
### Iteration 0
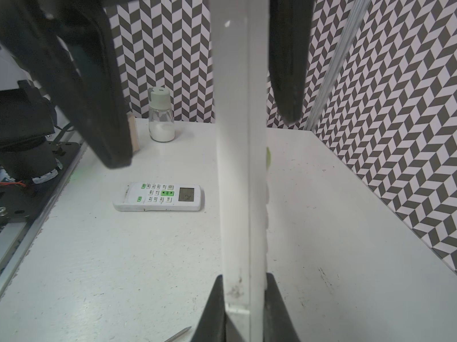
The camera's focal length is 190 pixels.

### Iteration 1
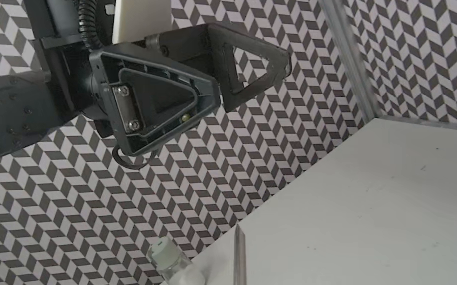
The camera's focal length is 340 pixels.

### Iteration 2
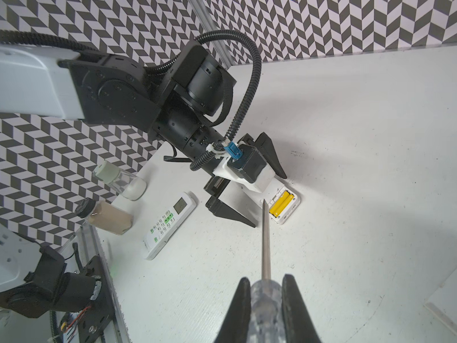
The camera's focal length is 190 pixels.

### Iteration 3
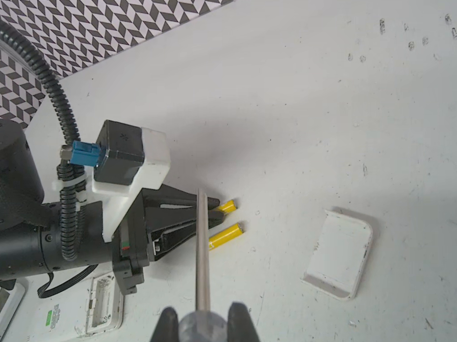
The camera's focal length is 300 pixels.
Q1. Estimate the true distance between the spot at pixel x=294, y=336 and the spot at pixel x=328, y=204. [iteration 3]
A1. Approx. 3.8 inches.

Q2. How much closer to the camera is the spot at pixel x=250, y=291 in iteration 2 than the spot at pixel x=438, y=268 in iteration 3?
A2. 5.0 inches.

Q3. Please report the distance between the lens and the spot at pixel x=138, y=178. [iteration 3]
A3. Approx. 7.5 inches.

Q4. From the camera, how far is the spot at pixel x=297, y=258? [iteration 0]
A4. Approx. 12.3 inches.

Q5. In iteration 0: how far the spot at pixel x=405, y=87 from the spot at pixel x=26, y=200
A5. Approx. 31.8 inches.

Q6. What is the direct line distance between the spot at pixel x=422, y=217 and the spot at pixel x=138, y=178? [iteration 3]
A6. Approx. 7.5 inches.

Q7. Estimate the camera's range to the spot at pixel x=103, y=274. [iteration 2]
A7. Approx. 18.7 inches.

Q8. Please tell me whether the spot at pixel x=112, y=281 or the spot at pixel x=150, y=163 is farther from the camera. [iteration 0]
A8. The spot at pixel x=150, y=163.

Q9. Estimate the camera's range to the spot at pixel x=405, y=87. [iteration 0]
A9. Approx. 17.8 inches.

